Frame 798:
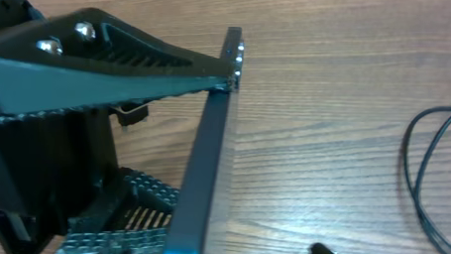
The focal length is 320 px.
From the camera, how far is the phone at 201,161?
81 millimeters
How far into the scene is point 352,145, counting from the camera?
357 millimeters
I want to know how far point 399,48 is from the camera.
404 millimeters
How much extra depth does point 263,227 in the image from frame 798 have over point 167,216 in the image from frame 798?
159 millimeters
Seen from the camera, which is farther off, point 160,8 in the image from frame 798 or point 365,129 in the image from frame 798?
point 160,8 in the image from frame 798
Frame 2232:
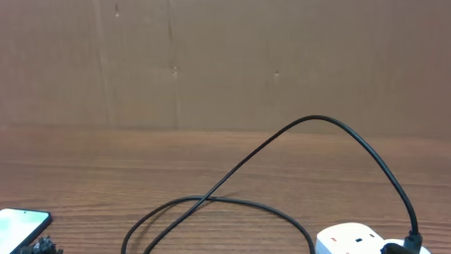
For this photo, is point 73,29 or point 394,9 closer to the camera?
point 394,9
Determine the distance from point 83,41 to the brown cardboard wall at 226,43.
276 millimeters
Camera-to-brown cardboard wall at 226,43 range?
582 millimeters
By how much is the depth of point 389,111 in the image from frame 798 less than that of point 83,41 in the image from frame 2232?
247 millimeters
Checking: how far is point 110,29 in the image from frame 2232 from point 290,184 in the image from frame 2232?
428 millimeters
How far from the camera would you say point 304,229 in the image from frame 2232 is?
373 millimeters
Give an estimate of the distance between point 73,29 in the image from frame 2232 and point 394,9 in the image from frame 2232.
567 millimeters
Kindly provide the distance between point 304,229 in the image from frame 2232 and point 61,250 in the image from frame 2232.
276 millimeters
